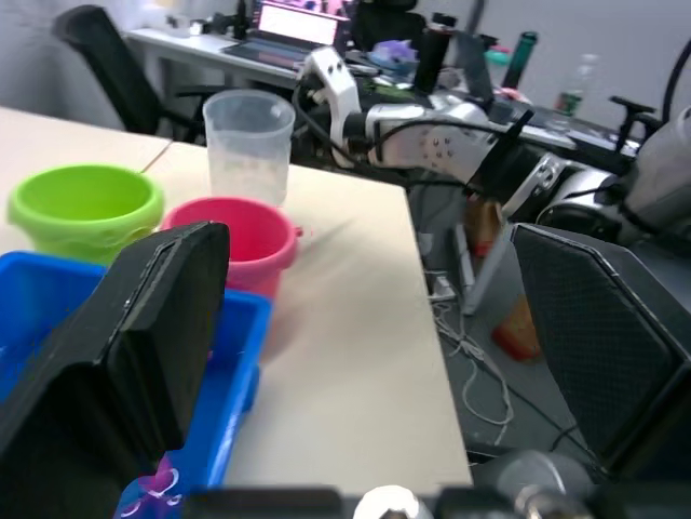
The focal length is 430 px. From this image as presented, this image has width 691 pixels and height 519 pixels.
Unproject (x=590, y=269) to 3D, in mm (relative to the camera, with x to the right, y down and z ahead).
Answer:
(41, 2, 70)

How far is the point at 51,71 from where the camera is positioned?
92.5 centimetres

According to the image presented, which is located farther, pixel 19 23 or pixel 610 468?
pixel 19 23

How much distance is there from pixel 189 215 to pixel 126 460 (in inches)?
12.09

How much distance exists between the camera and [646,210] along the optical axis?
30.1 centimetres

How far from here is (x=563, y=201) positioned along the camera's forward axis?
332 mm

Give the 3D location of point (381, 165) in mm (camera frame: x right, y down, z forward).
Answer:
(38, -92, 419)

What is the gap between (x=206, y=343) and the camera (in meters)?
0.08

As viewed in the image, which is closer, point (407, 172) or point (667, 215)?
point (667, 215)

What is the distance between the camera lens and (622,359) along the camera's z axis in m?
0.06

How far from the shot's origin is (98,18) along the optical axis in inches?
36.83

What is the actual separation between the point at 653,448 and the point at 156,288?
0.07 metres

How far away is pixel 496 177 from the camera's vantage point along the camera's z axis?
14.17 inches

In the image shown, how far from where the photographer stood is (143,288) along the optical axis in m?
0.06

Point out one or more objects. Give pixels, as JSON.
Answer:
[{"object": "cup", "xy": [247, 146]}]

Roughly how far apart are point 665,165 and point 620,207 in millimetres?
38

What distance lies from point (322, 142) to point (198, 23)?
1.09m
